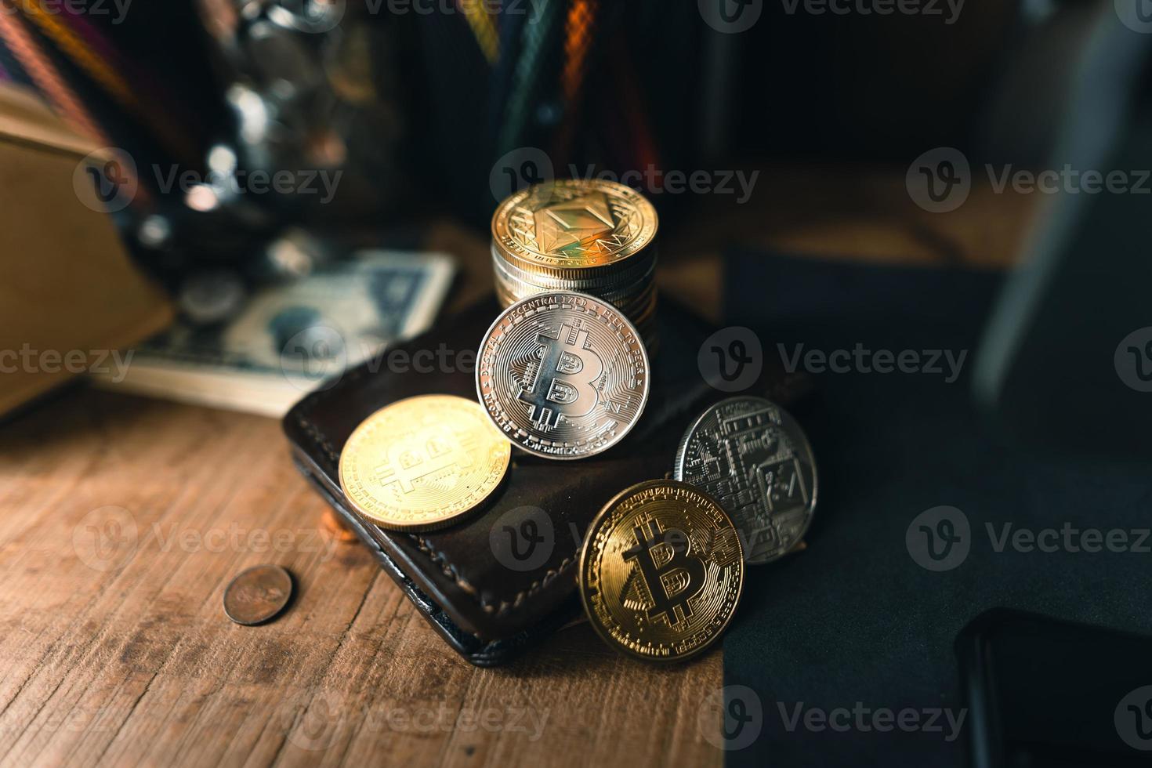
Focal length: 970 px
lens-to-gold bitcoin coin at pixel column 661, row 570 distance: 21.0 cm
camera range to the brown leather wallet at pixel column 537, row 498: 21.3 cm
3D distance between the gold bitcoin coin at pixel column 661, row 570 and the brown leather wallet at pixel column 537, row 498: 3.1 cm
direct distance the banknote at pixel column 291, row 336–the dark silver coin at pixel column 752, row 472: 14.8 cm
